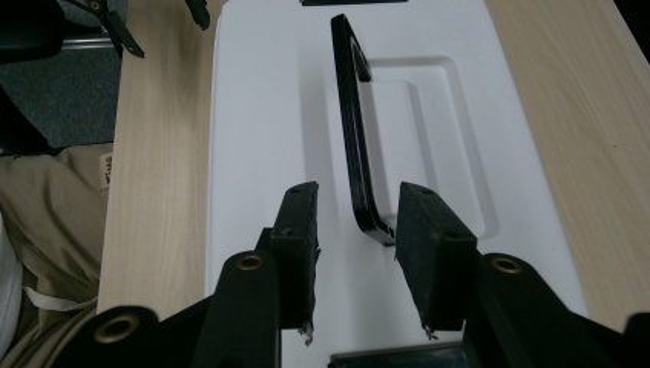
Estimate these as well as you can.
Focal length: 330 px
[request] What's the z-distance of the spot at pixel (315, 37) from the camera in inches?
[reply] 8.3in
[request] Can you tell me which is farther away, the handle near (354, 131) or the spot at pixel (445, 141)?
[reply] the spot at pixel (445, 141)
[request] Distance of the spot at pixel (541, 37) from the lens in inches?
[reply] 15.6in
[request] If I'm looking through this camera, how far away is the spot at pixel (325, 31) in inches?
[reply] 8.3in
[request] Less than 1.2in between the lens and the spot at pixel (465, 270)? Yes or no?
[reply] no
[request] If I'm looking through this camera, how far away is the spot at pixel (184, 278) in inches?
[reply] 11.4in
